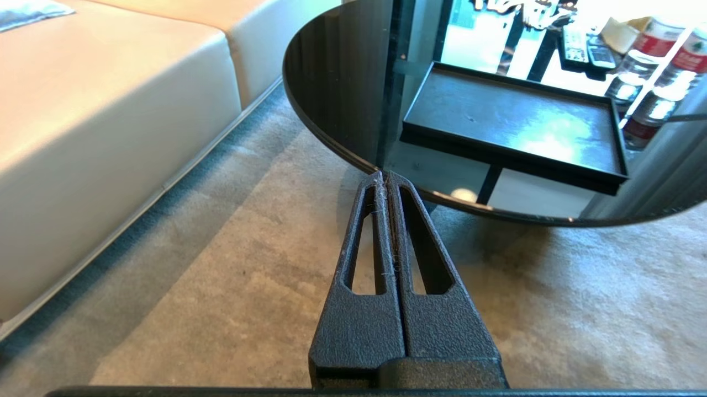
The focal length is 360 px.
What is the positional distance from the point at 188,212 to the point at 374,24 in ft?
2.428

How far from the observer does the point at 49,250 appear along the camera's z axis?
0.684 metres

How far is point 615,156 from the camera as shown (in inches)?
22.79

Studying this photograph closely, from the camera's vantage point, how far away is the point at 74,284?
88.6cm

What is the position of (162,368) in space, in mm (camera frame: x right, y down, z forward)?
(-402, 341, 751)

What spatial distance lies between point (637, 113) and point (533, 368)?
0.563m

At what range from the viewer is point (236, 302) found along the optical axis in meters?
0.859

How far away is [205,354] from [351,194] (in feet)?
1.885

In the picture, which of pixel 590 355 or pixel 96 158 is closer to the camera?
pixel 96 158

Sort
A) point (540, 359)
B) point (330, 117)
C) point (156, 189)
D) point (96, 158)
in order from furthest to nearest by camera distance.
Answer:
point (156, 189) > point (540, 359) > point (96, 158) > point (330, 117)

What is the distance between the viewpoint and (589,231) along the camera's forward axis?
103.8cm

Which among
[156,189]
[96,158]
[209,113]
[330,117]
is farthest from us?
[209,113]

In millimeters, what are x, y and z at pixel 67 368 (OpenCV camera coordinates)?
(-602, 340, 752)

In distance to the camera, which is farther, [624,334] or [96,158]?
[624,334]

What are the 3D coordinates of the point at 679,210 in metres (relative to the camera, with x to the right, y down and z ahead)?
(0.465, 0.005, 0.508)

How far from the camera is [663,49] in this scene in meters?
0.696

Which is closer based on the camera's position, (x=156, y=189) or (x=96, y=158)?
(x=96, y=158)

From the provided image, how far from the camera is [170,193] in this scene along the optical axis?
3.627ft

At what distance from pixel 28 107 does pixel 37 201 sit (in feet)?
0.603

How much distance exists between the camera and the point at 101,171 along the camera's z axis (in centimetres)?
72.9

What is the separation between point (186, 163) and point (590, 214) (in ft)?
3.066

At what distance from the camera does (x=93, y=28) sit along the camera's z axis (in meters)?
0.912

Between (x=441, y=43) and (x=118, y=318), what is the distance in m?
1.000
